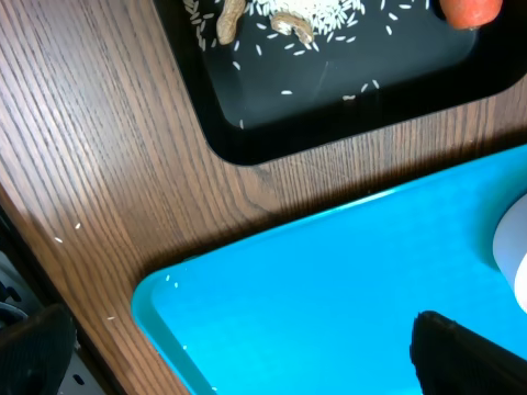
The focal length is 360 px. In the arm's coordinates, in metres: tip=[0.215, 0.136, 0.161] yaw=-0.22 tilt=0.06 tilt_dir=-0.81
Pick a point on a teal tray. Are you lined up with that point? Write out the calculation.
Teal tray: pixel (276, 317)
Where the gripper would land: (231, 135)
Offset right in the picture ≈ 0.041 m
Offset up in the picture ≈ -0.178 m
Picture right, in the arm's axes = (cos(yaw), sin(yaw)) = (cos(-0.22), sin(-0.22)) = (0.976, -0.218)
Picture up, in the arm's axes = (-sin(yaw), cos(yaw)) = (0.218, 0.976)
Move = offset right × picture right + offset up × picture up = 0.041 × (0.976, -0.218) + (-0.178) × (0.218, 0.976) = (0.001, -0.183) m
Goal = tip + move = (0.215, 0.136) + (0.001, -0.183) = (0.216, -0.047) m
Distance to move = √(0.001² + (-0.183)²) = 0.183 m
Lined up (within 0.02 m)? 0.183 ≥ 0.02, so no
